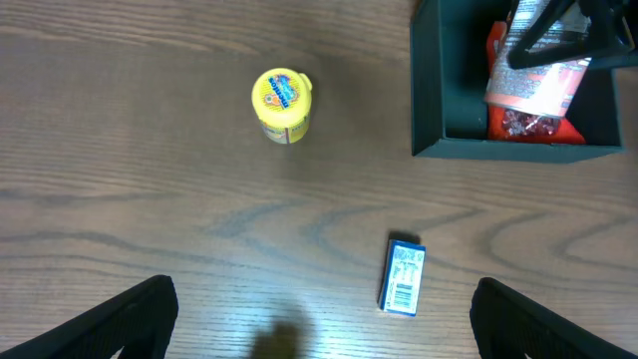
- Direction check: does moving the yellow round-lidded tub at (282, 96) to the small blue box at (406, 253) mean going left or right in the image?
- right
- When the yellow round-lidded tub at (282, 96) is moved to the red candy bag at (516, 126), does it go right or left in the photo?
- right
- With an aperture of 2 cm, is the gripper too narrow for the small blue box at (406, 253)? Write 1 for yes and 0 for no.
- 1
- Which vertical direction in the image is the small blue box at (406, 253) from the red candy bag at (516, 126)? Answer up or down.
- down
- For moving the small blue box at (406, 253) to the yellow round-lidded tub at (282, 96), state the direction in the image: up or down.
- up
